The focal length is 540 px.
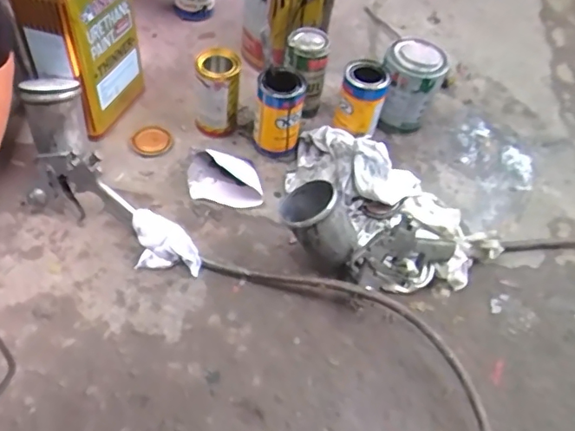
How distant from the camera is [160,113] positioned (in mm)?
904

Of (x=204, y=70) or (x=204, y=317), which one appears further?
(x=204, y=70)

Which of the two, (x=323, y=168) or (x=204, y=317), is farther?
(x=323, y=168)

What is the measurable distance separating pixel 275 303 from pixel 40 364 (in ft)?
0.99

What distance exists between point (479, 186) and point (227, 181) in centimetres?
41.3

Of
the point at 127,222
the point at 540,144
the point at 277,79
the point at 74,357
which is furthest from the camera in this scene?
the point at 540,144

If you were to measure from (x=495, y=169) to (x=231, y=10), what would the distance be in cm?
60.7

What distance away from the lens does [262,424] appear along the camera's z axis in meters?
0.64

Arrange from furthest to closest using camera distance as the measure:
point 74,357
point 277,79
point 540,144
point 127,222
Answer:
point 540,144
point 277,79
point 127,222
point 74,357

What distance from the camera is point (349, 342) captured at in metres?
0.70

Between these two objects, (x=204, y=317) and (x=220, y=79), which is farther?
(x=220, y=79)

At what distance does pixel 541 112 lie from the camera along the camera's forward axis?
1017 millimetres

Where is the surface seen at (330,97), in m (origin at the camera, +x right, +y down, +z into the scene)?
(0.080, -0.217, 0.984)

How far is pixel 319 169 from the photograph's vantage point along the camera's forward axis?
82.2 centimetres

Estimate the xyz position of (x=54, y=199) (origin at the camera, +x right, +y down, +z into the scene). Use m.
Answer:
(-0.330, -0.022, 0.751)

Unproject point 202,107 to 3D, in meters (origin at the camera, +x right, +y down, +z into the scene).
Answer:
(-0.136, -0.173, 0.851)

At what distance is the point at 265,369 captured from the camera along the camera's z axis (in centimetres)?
67.8

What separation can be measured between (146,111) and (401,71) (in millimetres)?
431

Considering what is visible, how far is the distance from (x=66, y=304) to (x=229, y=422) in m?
0.26

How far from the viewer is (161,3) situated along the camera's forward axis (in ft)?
3.65

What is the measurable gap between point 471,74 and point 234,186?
22.45 inches

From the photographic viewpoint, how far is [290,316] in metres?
0.72

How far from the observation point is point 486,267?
2.567 ft
